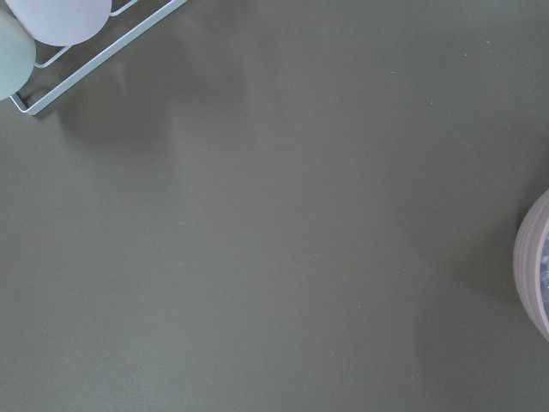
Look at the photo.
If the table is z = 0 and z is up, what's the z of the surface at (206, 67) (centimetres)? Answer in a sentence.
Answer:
The surface at (206, 67) is 0.0 centimeters above the table.
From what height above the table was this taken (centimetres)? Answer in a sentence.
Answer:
The lens's height over the table is 40.7 centimeters.
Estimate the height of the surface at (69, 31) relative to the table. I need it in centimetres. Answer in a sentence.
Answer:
Measured up from the table, the surface at (69, 31) is at 9.6 centimeters.
